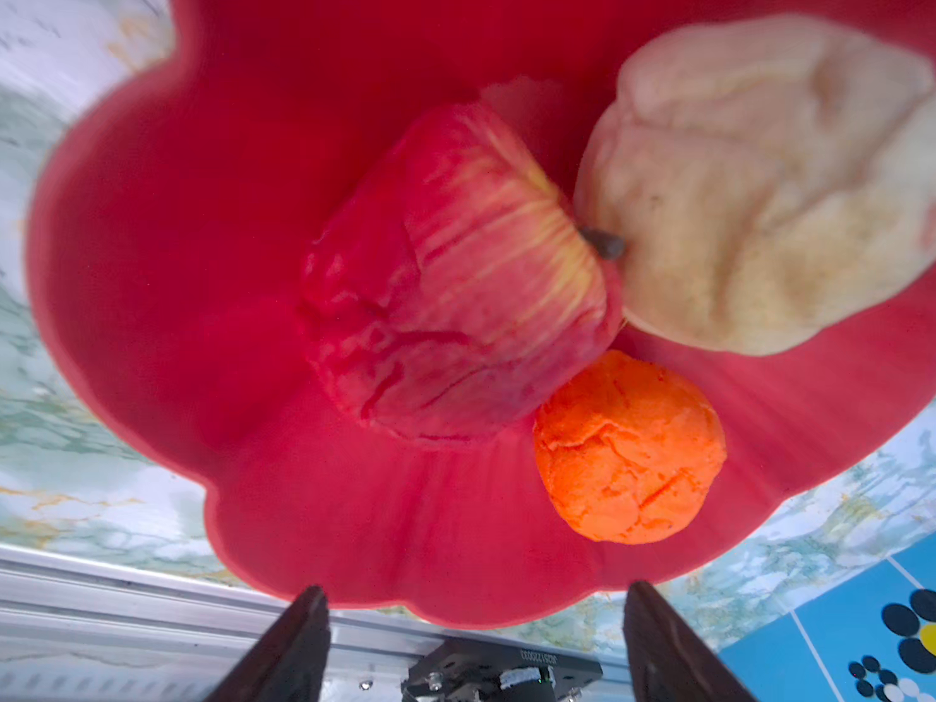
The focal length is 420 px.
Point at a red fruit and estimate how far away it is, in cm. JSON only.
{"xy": [460, 293], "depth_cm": 7.5}
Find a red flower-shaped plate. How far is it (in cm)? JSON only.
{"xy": [191, 188], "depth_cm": 7.7}
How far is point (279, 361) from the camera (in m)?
0.118
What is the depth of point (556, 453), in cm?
14.8
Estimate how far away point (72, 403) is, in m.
0.137
